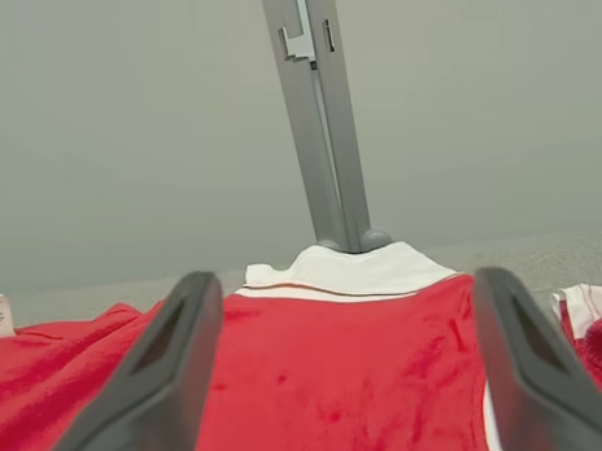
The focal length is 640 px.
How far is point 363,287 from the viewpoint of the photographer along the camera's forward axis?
1.351 feet

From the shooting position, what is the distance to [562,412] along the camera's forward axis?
7.7 cm

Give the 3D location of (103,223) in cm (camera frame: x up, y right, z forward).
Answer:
(0.2, -21.6, 71.7)

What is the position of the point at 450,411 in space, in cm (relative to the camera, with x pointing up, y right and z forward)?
(-8.5, 6.9, 28.9)

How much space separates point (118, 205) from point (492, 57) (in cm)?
41.3

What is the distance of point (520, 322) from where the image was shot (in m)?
0.093

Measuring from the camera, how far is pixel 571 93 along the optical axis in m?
0.602

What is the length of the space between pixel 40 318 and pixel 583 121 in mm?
510

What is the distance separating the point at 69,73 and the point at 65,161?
9.7 centimetres

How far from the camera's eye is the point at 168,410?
0.083 metres

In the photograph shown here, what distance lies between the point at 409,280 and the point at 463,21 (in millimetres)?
292

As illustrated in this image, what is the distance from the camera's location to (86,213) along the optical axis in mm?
711

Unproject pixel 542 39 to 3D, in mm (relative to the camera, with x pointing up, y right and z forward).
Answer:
(171, 223, 581)

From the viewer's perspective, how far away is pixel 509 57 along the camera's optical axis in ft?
1.942

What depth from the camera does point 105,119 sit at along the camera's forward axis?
65.3 cm

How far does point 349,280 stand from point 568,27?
13.26 inches

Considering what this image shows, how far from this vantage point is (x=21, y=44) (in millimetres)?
623

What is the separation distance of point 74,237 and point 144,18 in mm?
266
